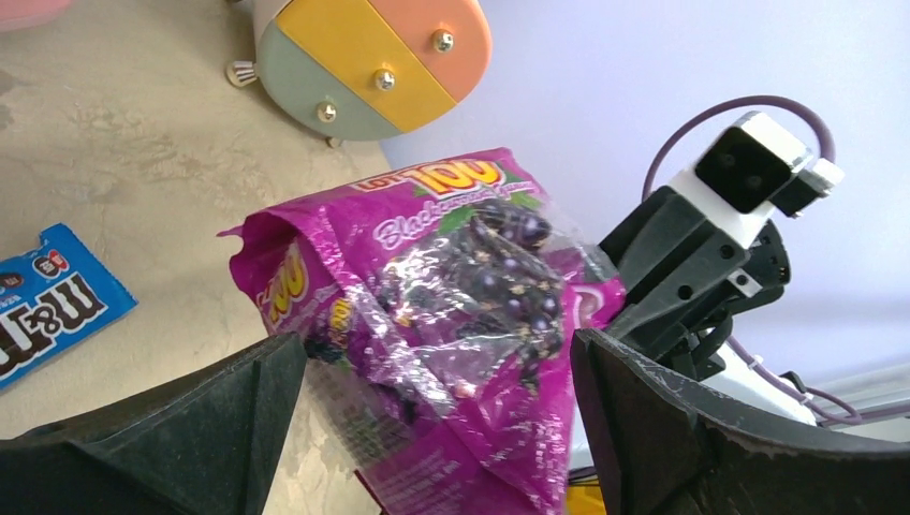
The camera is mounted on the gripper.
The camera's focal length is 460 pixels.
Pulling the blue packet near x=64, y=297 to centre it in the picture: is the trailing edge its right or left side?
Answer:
Left
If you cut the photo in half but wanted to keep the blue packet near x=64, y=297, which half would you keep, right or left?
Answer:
Left
